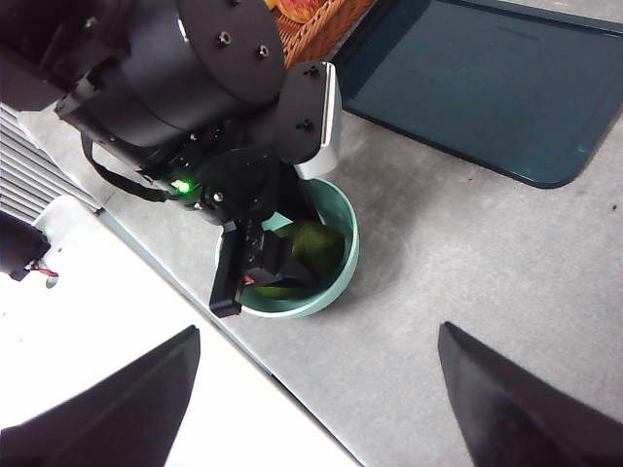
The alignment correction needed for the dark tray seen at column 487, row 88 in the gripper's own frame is 5.9in to the right and 2.0in up.
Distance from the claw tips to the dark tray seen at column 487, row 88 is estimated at 13.6in.
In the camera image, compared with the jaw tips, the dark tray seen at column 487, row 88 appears higher.
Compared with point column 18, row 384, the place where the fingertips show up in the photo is higher.
